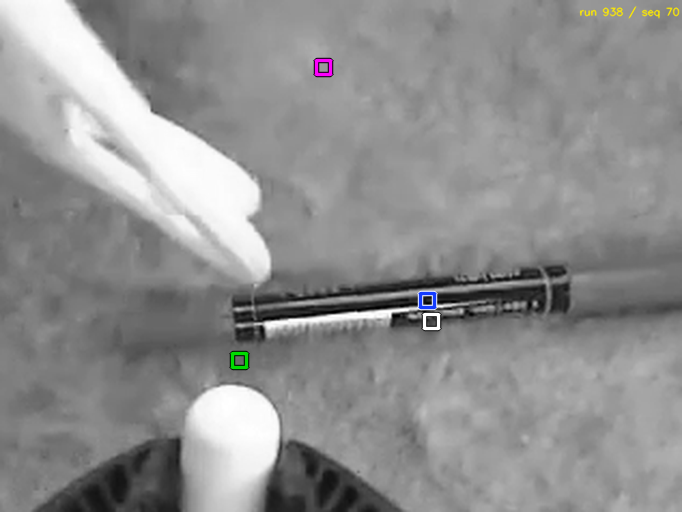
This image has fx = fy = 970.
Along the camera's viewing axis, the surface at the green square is 0.218 metres out.
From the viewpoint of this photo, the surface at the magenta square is 0.237 metres away.
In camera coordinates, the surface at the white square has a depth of 0.221 metres.
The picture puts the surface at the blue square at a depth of 0.220 metres.
